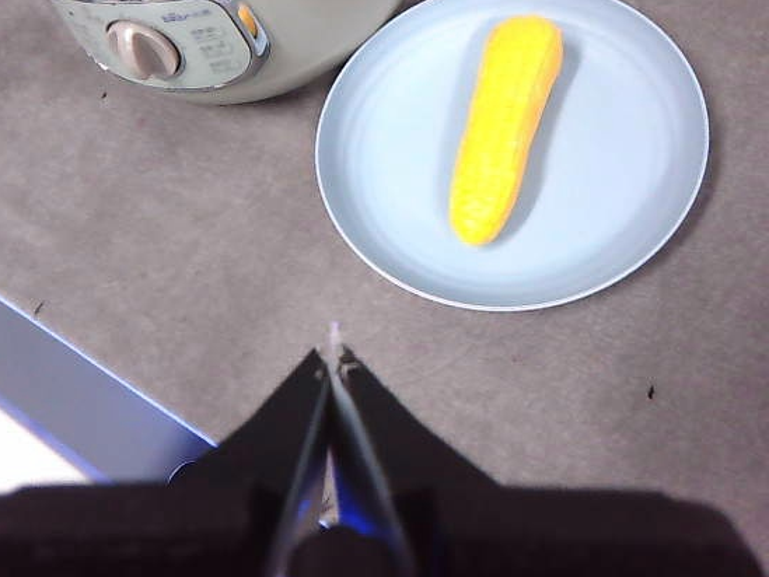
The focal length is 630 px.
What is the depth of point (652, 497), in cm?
5.8
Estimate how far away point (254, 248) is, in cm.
37.1
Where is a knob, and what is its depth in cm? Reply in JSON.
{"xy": [147, 53], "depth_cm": 34.1}
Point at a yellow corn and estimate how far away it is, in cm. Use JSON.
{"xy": [524, 49], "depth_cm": 33.3}
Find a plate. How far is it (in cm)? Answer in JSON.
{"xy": [618, 154], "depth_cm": 33.4}
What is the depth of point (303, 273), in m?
0.36
